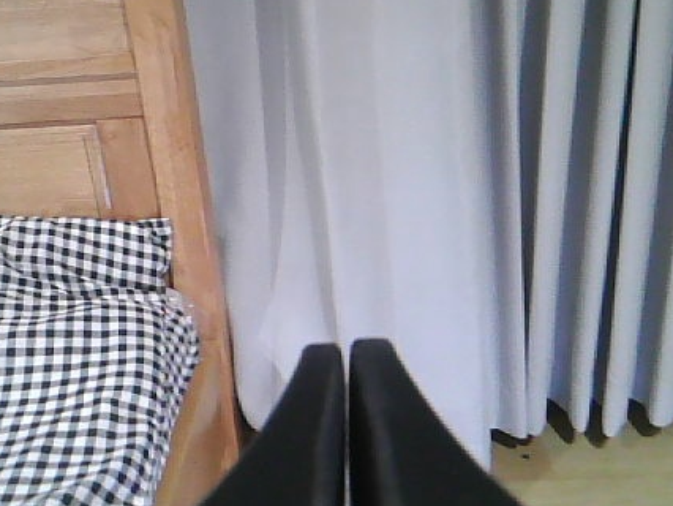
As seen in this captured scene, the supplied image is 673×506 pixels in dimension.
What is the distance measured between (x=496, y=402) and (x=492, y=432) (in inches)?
4.06

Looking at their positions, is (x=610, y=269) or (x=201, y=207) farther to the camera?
(x=610, y=269)

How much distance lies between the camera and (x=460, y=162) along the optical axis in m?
1.109

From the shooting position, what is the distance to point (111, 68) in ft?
3.239

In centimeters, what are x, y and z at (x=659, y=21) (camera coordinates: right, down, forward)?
(47.0, -33.7, 112.7)

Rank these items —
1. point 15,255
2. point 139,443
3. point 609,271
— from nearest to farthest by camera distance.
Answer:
point 139,443, point 15,255, point 609,271

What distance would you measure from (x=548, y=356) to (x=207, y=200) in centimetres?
68.9

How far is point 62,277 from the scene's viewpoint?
1.021 m

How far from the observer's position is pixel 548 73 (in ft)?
3.792

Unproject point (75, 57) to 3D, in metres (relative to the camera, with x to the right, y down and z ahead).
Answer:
(-0.329, -0.246, 0.982)

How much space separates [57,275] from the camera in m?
1.020

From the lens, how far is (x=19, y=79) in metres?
0.994

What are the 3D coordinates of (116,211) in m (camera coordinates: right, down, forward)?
(-0.300, -0.058, 1.074)

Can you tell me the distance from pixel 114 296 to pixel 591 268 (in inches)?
30.53

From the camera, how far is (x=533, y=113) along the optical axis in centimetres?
119.7

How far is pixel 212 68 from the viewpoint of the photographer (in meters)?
1.115

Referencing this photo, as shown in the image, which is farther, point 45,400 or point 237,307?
point 237,307

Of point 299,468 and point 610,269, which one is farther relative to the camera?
point 610,269

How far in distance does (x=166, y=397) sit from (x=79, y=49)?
1.456 feet

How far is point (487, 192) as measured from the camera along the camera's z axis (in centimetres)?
118.7

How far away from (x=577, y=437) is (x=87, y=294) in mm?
952

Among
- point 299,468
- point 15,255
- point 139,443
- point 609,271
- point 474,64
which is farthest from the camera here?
point 609,271

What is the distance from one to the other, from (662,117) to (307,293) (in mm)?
615
